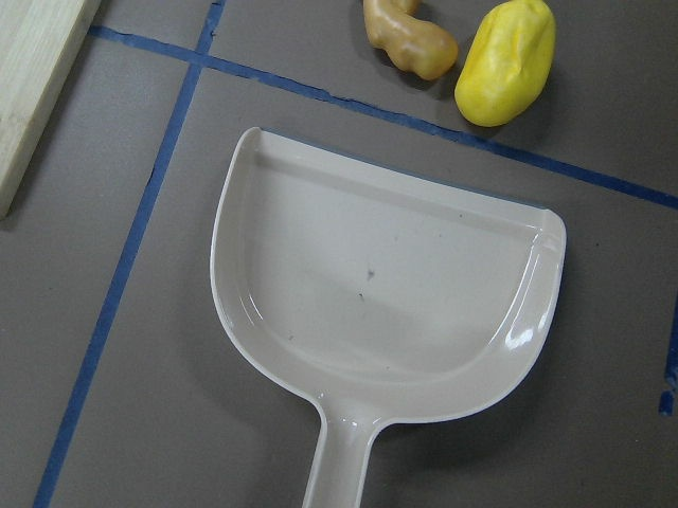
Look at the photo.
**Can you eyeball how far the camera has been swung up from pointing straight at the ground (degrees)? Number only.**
10

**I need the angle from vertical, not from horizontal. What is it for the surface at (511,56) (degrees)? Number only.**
73

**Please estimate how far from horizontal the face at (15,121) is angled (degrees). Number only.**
1

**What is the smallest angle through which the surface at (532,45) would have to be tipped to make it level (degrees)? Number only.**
27

